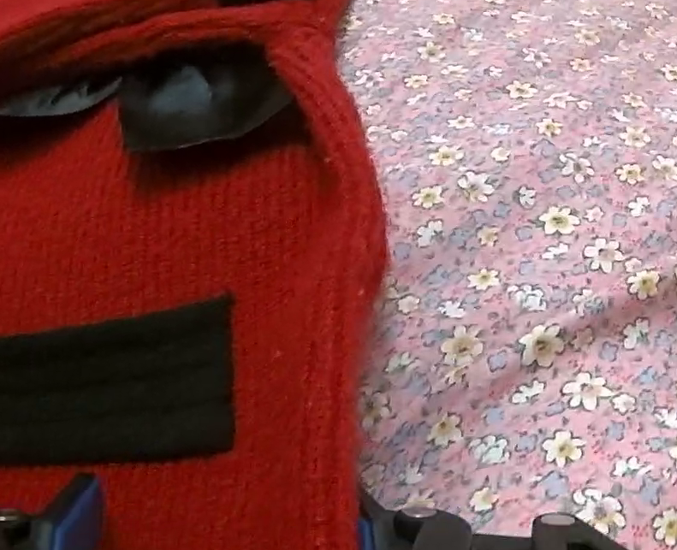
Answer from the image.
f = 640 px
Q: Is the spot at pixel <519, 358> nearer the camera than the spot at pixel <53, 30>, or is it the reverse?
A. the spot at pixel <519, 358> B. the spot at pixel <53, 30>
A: A
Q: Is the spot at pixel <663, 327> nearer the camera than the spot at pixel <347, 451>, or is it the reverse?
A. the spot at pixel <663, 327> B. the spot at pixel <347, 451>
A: B
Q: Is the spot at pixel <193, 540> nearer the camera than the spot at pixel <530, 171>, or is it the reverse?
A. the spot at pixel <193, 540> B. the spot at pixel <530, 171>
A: A
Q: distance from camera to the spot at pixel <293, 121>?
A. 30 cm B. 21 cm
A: B
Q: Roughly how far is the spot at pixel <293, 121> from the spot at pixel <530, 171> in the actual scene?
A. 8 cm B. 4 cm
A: A
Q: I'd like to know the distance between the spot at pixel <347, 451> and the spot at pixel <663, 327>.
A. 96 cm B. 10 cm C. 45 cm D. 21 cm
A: B
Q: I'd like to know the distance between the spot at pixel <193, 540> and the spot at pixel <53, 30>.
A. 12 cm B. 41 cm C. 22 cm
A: C
